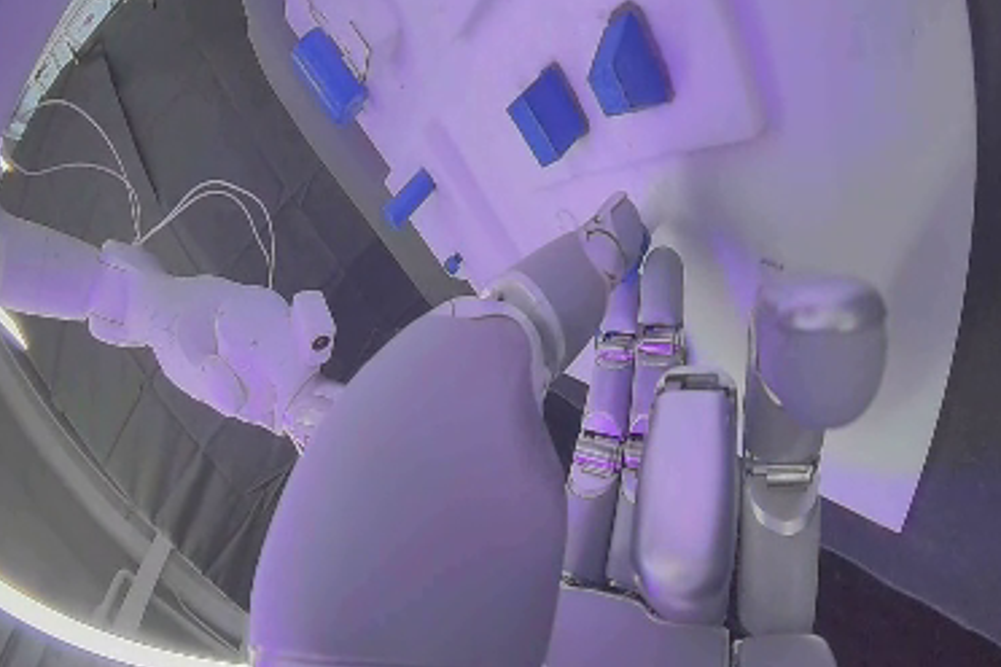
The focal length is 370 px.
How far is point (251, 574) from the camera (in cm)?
102.3
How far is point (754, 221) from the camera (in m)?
0.098
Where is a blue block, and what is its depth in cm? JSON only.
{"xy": [550, 116], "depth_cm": 10.6}
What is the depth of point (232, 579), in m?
0.986
